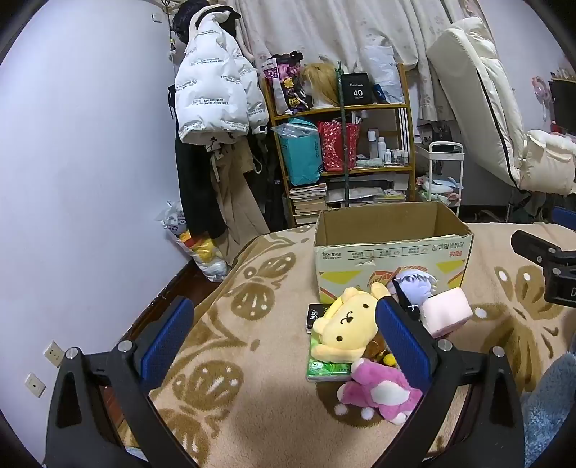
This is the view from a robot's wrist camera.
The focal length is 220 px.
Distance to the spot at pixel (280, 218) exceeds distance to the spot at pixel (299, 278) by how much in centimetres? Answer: 82.5 cm
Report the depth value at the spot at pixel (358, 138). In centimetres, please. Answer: 99.1 cm
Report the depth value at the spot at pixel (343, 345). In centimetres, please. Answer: 20.7 cm
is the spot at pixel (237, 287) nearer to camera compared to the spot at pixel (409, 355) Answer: No
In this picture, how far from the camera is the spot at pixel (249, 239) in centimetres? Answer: 120.1 cm
